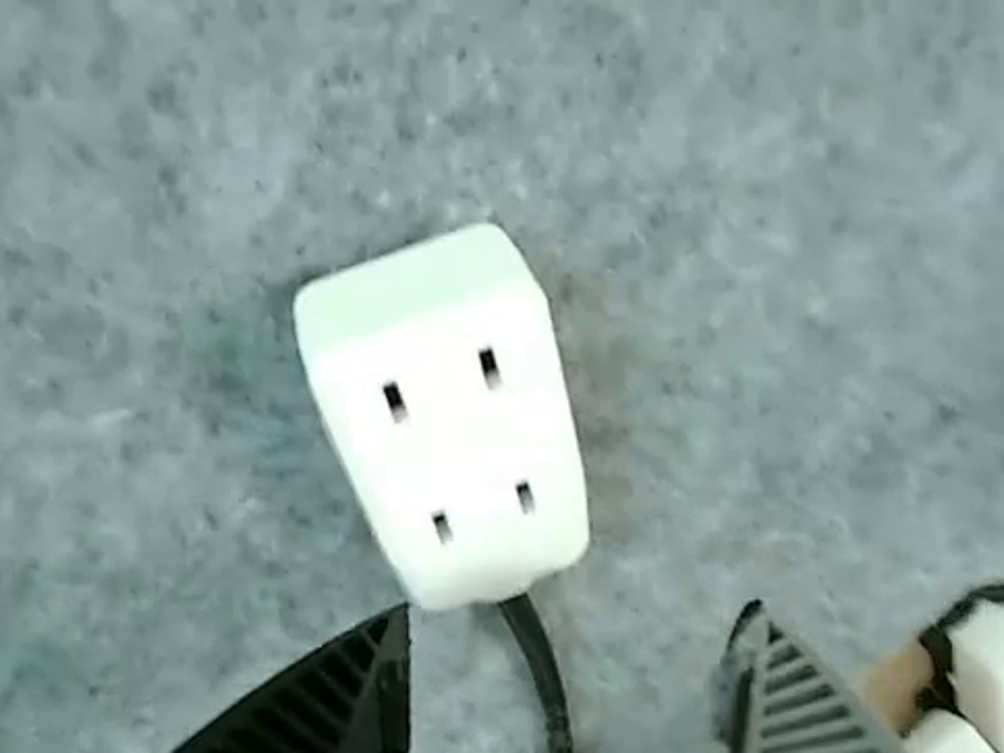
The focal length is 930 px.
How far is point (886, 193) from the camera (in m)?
0.134
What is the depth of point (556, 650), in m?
0.169
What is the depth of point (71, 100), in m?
0.105
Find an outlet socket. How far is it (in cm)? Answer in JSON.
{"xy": [444, 415], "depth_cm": 11.2}
